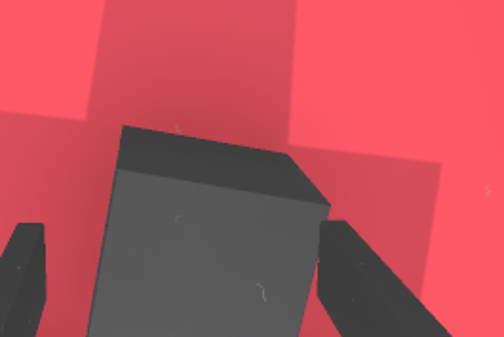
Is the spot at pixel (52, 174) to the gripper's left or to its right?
Left.

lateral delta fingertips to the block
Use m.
0.006 m to the right.

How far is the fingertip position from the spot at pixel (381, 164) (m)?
0.098 m.

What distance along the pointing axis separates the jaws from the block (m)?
0.019 m.

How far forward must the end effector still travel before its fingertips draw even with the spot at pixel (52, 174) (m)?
0.071 m.

